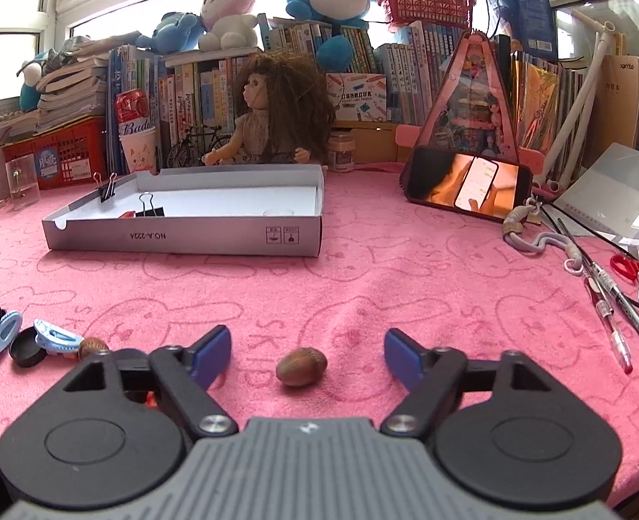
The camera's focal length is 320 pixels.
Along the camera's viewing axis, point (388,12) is 0.550 m out.
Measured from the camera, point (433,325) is 0.188 m away.
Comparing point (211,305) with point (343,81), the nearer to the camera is point (211,305).
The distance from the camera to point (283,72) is 0.440 m.
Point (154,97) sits 0.560 m from the camera.
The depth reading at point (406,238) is 0.301 m.
